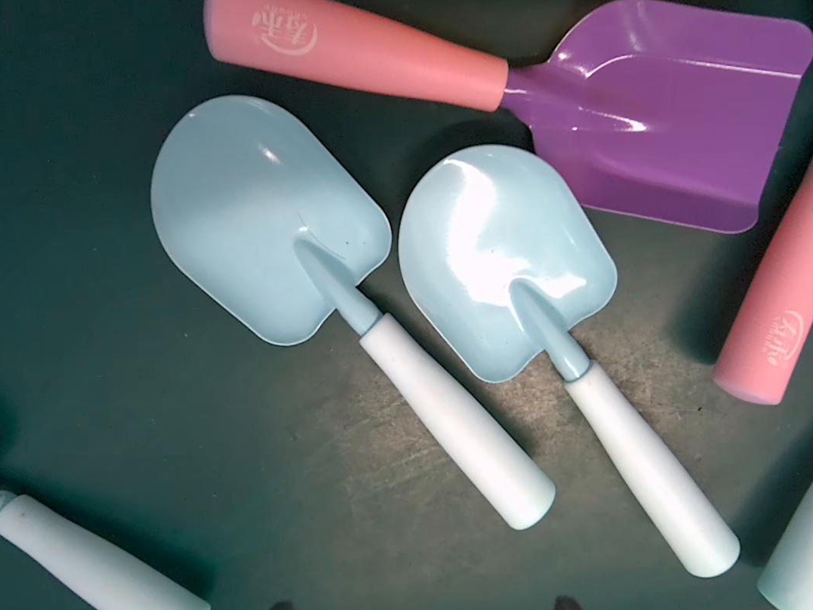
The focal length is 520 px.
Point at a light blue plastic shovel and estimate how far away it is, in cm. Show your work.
Location: (502, 255)
Endpoints: (439, 162), (701, 576)
Span in the image = √((701 - 439)² + (576 - 162)²) = 490 px
Physical span ≈ 20.5 cm
Distance from the camera = focal length × physical span / span in the image = 520 × 20.5 / 490 = 21.8 cm
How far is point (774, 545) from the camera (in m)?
0.262
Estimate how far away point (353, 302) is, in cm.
21.2
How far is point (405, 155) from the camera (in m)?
0.207
